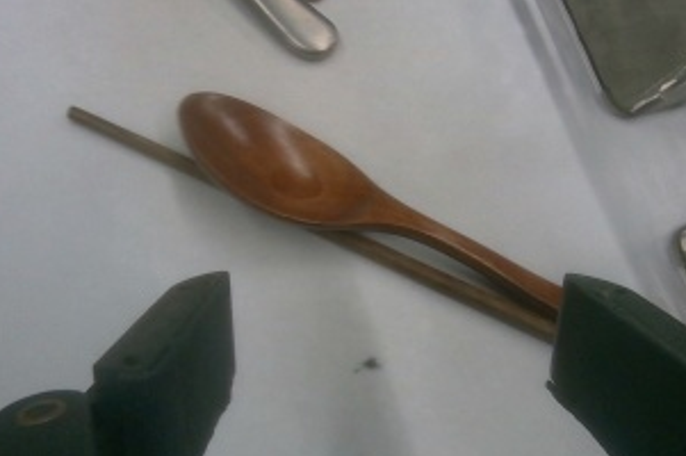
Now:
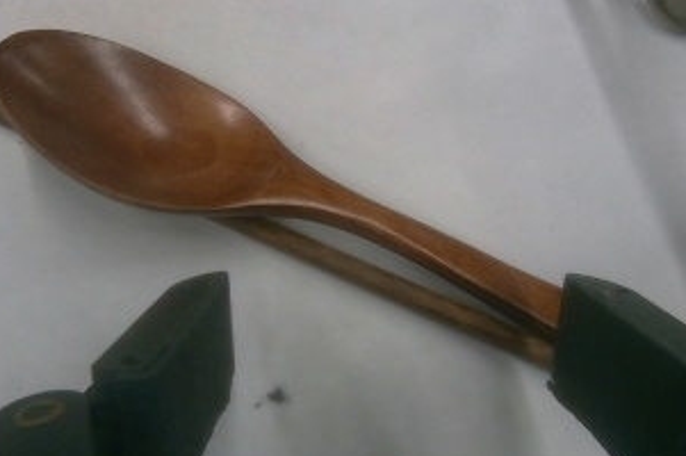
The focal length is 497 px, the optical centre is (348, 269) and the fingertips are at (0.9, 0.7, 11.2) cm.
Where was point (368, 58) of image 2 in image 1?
[420, 123]
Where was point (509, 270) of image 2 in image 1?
[529, 273]
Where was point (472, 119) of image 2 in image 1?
[493, 169]
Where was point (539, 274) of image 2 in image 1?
[546, 277]
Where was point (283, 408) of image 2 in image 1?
[374, 373]
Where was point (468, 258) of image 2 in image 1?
[503, 264]
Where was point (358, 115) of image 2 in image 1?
[417, 163]
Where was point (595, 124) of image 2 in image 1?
[573, 176]
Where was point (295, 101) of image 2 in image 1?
[371, 151]
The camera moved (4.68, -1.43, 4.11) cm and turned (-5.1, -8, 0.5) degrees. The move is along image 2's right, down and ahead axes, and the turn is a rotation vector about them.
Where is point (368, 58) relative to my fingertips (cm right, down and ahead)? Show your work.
Match in image 1: (420, 123)
Lens distortion: small
With the camera's turn undone = (420, 123) rotated by (5.1, 8, -0.5) degrees = (495, 67)
Shift in x = 495 − 368 = 127 px
Pixels from centre = 495 − 348 = 147 px
Depth = (focal length × move right − pixels from centre × move ahead) / shift = (497 × 4.68 − 147 × 4.11) / 127 = (2325.96 − 604.17) / 127 = 1721.79 / 127 = 13.6 cm
Right of the camera = (x − centre x) × depth / focal length = (368 − 348) × 13.6 / 497 = 0.5 cm
Down from the camera = (y − centre y) × depth / focal length = (58 − 269) × 13.6 / 497 = -5.8 cm
Offset = (right, down, depth) − fingertips = (0.5, -5.8, 13.6) − (0.9, 0.7, 11.2) = (-0.4, -6.5, 2.4) cm
If I closed now, would that point be between the fingertips? no
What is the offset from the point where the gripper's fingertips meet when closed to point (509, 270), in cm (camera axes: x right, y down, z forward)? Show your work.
Match in image 1: (529, 273)
Lens distortion: small
With the camera's turn undone = (529, 273) rotated by (5.1, 8, -0.5) degrees = (613, 225)
Shift in x = 613 − 509 = 104 px
Pixels from centre = 613 − 348 = 265 px
Depth = (focal length × move right − pixels from centre × move ahead) / shift = (497 × 4.68 − 265 × 4.11) / 104 = (2325.96 − 1089.15) / 104 = 1236.81 / 104 = 11.9 cm
Right of the camera = (x − centre x) × depth / focal length = (509 − 348) × 11.9 / 497 = 3.9 cm
Down from the camera = (y − centre y) × depth / focal length = (270 − 269) × 11.9 / 497 = 0.0 cm
Offset = (right, down, depth) − fingertips = (3.9, 0.0, 11.9) − (0.9, 0.7, 11.2) = (3.0, -0.7, 0.7) cm
If I closed now, would that point be between the fingertips? maybe
